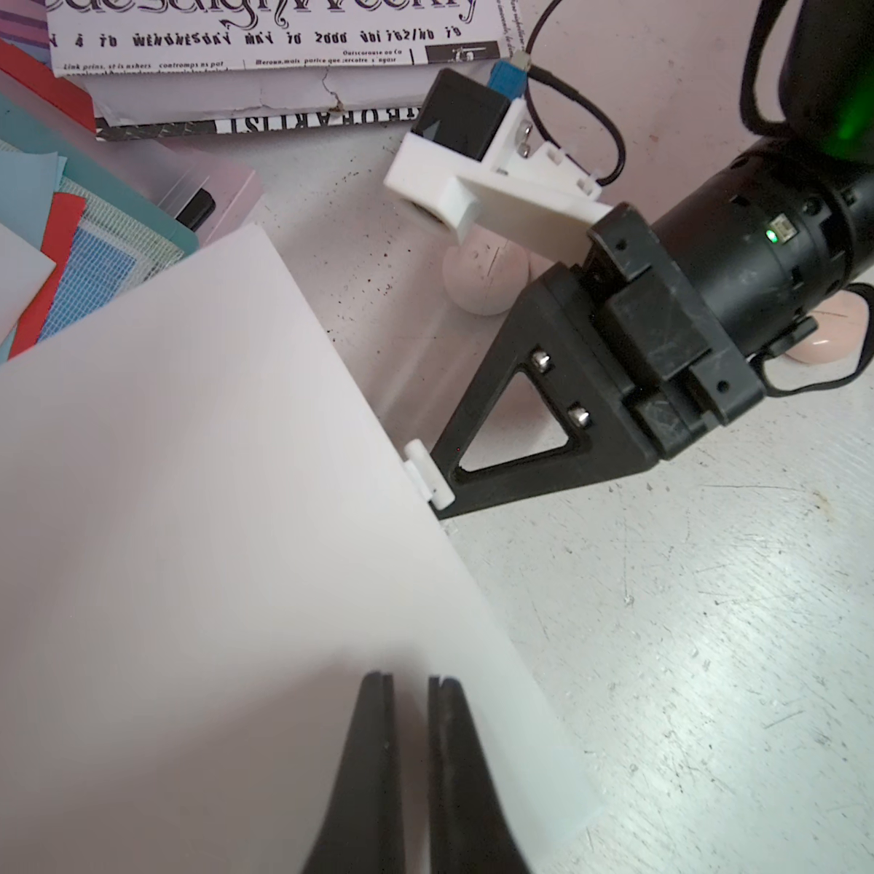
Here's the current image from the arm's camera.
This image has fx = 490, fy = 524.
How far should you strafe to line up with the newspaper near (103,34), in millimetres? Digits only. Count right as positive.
-168

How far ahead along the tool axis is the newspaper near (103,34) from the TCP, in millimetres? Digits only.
240

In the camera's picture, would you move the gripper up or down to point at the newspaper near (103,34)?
up

